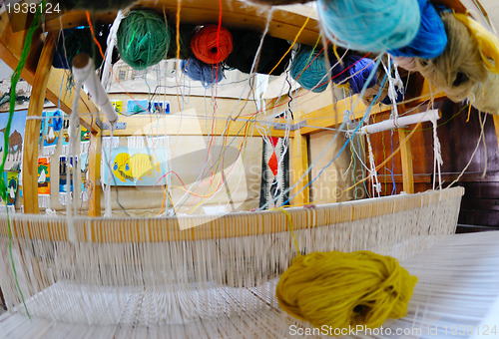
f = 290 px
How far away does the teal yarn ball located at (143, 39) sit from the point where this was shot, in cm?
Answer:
49.6 centimetres.
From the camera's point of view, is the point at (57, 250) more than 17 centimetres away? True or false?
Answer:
True.
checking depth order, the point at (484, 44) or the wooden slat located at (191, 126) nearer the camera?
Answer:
The point at (484, 44).
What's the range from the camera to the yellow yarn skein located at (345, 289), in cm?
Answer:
31.2 centimetres.
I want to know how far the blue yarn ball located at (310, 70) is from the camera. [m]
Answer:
0.618 metres.
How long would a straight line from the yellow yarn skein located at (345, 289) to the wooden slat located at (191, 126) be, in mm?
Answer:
1016 millimetres.
